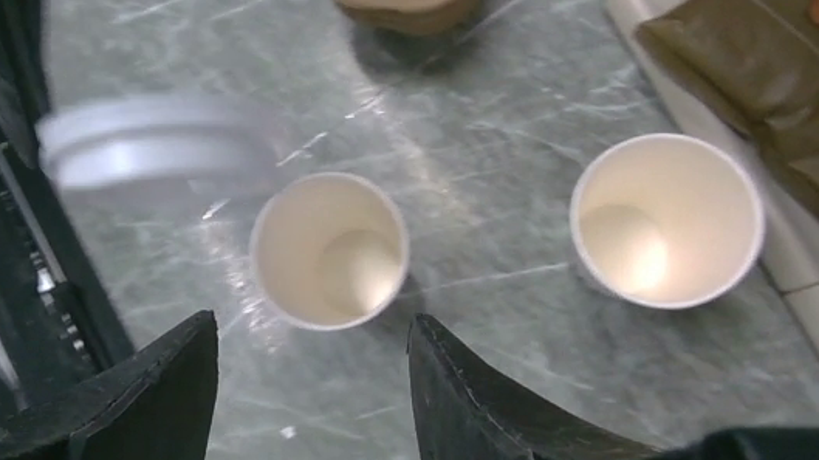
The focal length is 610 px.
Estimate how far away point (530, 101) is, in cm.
43.4
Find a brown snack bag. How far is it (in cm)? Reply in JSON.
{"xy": [742, 44], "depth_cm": 35.2}
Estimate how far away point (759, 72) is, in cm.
34.8
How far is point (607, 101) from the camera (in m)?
0.42
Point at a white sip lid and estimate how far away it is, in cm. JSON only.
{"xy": [149, 152], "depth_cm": 18.5}
